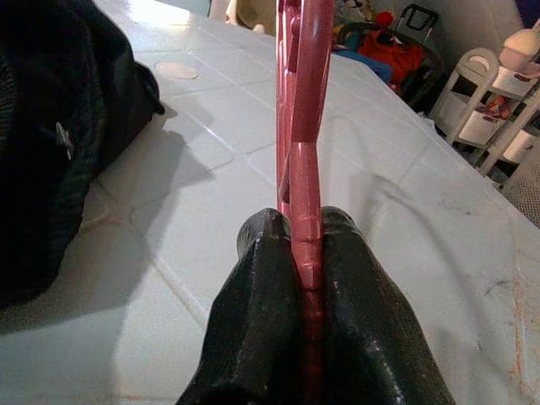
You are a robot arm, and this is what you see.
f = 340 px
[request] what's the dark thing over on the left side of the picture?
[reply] a black fabric bag
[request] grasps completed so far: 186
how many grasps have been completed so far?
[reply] 186 grasps
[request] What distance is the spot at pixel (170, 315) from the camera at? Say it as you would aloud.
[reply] six inches
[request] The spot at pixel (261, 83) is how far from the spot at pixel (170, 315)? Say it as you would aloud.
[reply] fourteen inches
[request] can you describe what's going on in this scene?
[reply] a black two-fingered gripper is holding a reddish-pink object upright over a scuffed white surface. a black fabric bag sits to one side, casting a shadow. in the background there's a white cart with shelves and some red and blue items.
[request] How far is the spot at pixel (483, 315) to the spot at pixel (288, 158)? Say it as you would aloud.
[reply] seven inches
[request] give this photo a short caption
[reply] gripper holding a reddish-pink object
